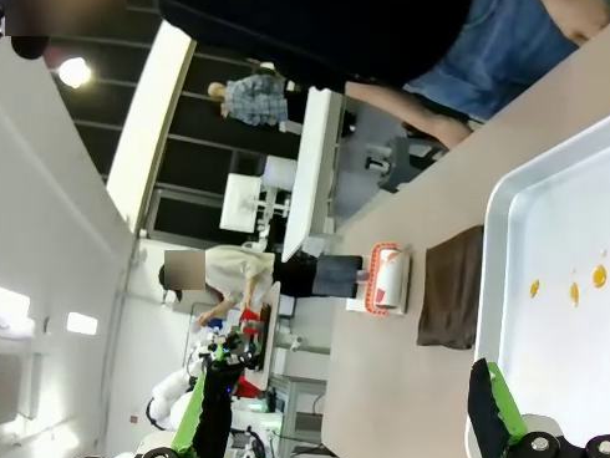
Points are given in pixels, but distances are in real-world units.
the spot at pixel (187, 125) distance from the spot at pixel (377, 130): 3.4 meters.
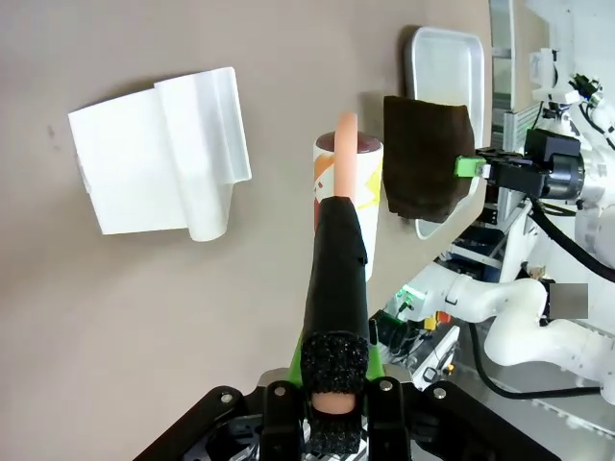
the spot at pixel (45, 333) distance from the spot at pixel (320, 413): 0.3 meters.
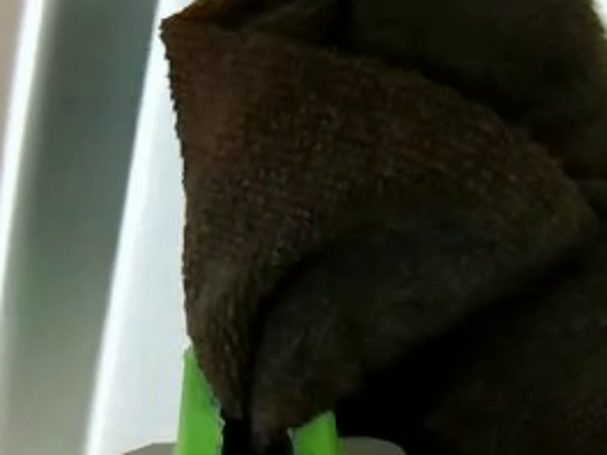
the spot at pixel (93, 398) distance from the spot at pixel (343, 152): 0.1 meters.
